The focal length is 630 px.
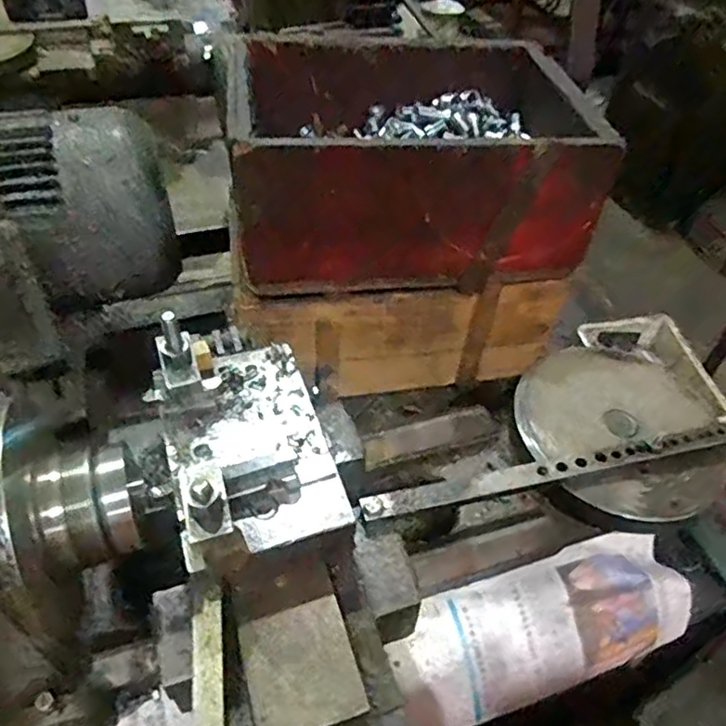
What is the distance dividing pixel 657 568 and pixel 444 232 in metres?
0.39

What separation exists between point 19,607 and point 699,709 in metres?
1.25

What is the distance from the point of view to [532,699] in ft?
1.79

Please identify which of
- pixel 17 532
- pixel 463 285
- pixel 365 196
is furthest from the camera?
pixel 463 285

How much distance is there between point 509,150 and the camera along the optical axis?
1.784ft

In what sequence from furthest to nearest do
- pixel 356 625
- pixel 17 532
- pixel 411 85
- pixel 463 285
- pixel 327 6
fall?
pixel 327 6 > pixel 411 85 > pixel 463 285 > pixel 356 625 > pixel 17 532

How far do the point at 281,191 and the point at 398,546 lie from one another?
0.31m

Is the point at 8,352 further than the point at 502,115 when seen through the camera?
No

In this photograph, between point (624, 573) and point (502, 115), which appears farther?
point (502, 115)

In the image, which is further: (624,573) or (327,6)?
(327,6)

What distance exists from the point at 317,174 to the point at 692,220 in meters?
2.30

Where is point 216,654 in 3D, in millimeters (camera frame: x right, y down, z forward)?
(-89, 177, 383)

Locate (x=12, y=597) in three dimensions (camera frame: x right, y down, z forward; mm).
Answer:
(-177, 119, 321)

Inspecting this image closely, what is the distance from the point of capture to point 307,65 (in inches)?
26.92

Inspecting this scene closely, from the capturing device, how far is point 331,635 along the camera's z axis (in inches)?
16.21

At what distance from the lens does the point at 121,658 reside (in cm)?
43.9

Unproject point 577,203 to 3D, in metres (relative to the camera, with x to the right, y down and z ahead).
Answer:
(0.208, -0.154, 0.606)

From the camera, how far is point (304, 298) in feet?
2.05

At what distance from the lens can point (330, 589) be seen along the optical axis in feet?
1.42

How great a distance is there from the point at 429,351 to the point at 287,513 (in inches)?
13.11

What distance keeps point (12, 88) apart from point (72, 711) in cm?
108.4

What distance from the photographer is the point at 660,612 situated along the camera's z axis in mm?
578

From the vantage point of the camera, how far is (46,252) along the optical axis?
0.59m
